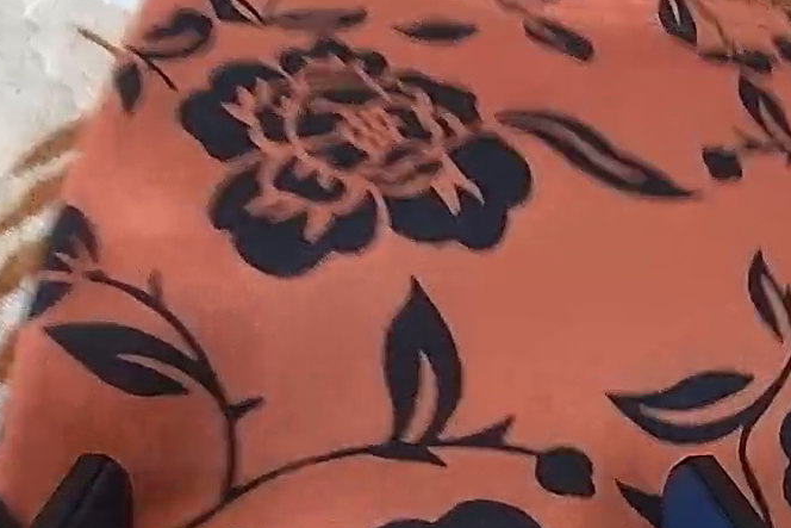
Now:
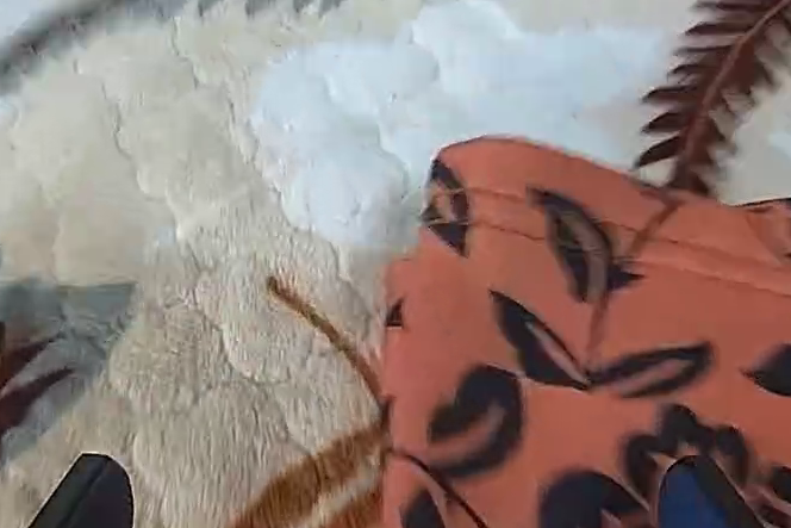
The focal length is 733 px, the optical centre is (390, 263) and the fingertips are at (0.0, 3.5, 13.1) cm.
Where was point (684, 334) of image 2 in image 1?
[346, 4]
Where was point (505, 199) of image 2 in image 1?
out of view
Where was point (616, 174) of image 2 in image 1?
out of view
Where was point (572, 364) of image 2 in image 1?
[252, 13]
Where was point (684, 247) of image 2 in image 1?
out of view
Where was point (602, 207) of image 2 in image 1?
out of view
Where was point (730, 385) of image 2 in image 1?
[381, 32]
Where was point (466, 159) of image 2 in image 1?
out of view
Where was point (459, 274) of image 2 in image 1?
out of view
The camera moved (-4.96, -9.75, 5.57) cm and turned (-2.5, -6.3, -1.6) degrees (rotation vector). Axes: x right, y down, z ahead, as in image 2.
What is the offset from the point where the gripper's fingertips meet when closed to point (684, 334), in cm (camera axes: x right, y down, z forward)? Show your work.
Match in image 1: (346, 4)
Lens distortion: large, but it mostly cancels out here
Without the rotation = (346, 4) rotated by (2.5, 6.3, 1.6) degrees = (434, -33)
Shift in y = -33 - 334 = -367 px
Pixels from centre = -33 - 263 = -296 px
Depth = (focal length * move down - pixels from centre * move ahead) / shift = (733 * (-9.75) - (-296) * 5.57) / (-367) = (-7146.75 - (-1648.72)) / (-367) = -5498.03 / (-367) = 15.0 cm
Right of the camera: about 6.4 cm
Down from the camera: about 1.5 cm
Offset = (right, down, depth) - fingertips = (6.4, 1.5, 15.0) - (0.0, 3.5, 13.1) = (6.4, -2.0, 1.9) cm
Between the fingers? no
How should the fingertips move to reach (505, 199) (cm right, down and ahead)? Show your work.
Match in image 1: out of view, so can't triangulate
Estimated depth: about 14.2 cm
Right of the camera = (x - centre x) * depth / focal length = (505 - 390) * 14.2 / 733 = 2.2 cm
Down from the camera = (y - centre y) * depth / focal length = (199 - 263) * 14.2 / 733 = -1.2 cm
Offset = (right, down, depth) - fingertips = (2.2, -1.2, 14.2) - (0.0, 3.5, 13.1) = (2.2, -4.7, 1.1) cm
Between the fingers? no
